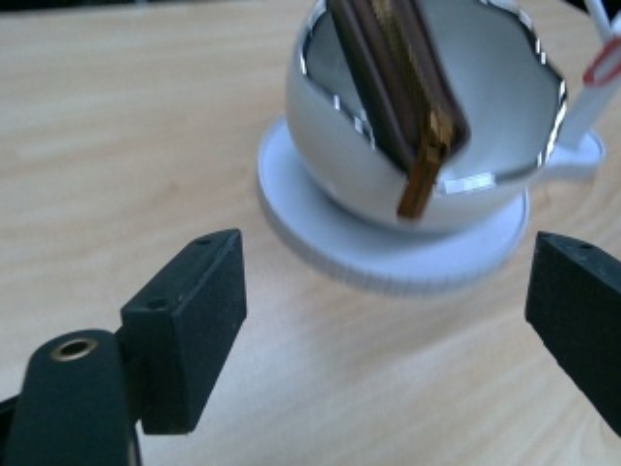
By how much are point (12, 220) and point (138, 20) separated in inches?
9.23

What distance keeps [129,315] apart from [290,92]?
0.474 feet

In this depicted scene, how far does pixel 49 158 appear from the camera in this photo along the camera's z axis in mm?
261

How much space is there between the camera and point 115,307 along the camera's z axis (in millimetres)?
202

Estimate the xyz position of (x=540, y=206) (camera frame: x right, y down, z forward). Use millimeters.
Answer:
(154, -18, 269)

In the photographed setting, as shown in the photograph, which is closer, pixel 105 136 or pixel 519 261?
pixel 519 261

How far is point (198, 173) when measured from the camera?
26.3 centimetres

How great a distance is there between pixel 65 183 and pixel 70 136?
1.65 inches

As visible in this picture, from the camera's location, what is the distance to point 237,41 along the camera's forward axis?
37.3 cm

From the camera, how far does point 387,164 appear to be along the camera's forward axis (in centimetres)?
16.3

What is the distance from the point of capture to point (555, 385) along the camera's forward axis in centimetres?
19.0

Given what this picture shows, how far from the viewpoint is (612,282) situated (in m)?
0.072

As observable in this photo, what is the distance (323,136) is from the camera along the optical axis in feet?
0.583

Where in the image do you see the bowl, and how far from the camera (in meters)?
(503,86), 0.224 meters

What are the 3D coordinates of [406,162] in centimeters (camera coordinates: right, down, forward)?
(3.4, -2.5, 14.6)

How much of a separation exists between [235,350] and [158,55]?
0.863 ft

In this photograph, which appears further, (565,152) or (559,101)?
(565,152)

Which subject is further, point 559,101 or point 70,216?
point 70,216
